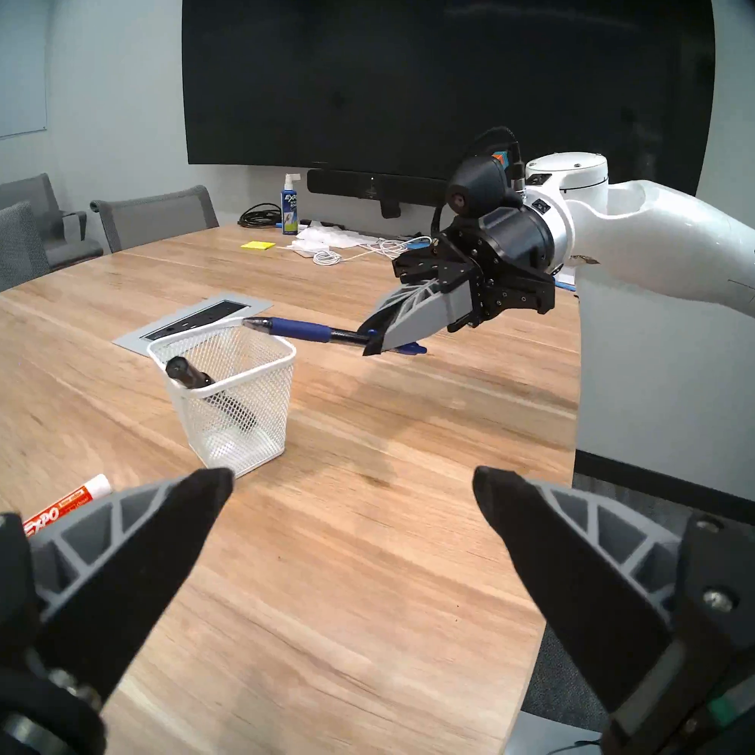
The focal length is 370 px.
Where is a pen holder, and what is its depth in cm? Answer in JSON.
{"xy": [235, 420], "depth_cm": 28.1}
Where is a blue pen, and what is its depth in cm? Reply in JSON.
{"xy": [289, 328], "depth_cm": 21.4}
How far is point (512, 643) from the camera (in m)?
0.21
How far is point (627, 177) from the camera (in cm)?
79.0
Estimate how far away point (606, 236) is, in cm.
30.3
